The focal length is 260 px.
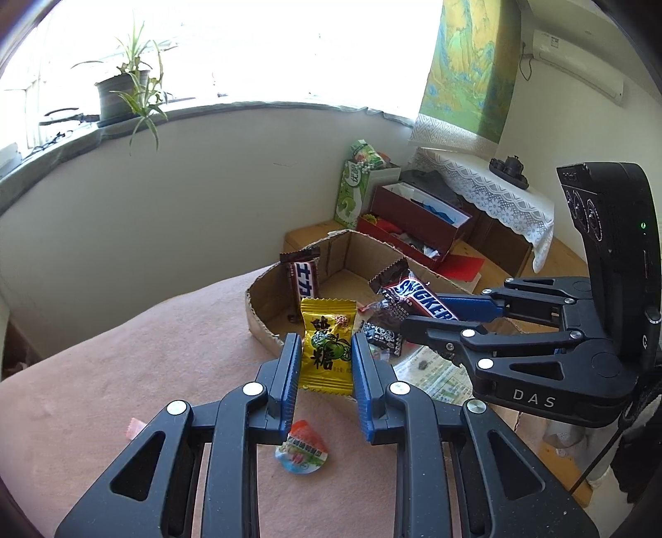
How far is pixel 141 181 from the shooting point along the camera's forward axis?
436 millimetres

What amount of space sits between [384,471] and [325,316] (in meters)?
0.154

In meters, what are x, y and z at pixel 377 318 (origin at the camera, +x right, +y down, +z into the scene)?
(0.056, 0.047, 0.271)

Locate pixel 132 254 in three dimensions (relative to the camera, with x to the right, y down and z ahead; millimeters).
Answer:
(-492, -52, 508)

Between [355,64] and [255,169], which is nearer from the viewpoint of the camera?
[255,169]

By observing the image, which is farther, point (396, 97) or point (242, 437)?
point (396, 97)

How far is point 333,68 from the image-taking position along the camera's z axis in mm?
1149

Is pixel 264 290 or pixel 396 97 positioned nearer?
pixel 264 290

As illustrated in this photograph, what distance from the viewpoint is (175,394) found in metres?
0.186

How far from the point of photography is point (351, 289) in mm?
315

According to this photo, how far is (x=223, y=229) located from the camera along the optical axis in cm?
67.2

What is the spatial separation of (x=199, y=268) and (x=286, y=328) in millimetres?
549

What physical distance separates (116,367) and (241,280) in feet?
0.618

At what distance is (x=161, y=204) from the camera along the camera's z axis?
0.503 metres

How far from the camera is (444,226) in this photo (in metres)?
0.688

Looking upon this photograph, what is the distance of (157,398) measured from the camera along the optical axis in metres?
0.178

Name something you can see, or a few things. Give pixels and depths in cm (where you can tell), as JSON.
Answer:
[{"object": "yellow candy packet", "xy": [327, 346], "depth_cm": 11.8}, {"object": "cardboard box", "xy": [265, 327]}]

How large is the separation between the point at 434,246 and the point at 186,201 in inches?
28.45
